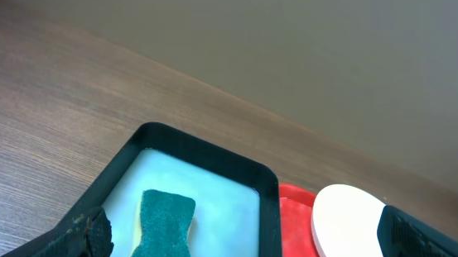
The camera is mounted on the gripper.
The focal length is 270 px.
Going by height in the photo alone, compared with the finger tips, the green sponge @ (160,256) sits lower.
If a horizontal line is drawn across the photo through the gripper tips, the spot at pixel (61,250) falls below it.
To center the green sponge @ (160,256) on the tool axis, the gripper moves 7 cm left and 12 cm down.
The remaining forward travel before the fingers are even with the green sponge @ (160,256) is 8 cm.
